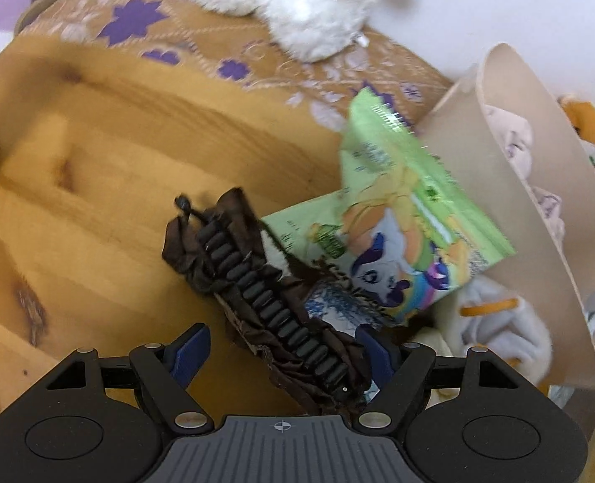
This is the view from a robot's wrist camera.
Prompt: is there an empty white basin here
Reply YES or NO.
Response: NO

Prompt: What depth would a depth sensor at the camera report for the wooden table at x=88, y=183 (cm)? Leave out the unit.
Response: 16.2

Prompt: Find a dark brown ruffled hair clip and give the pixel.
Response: x=267, y=299

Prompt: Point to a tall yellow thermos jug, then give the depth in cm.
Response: not in view

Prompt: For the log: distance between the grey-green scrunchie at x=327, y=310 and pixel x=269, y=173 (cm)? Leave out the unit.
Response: can't see any grey-green scrunchie

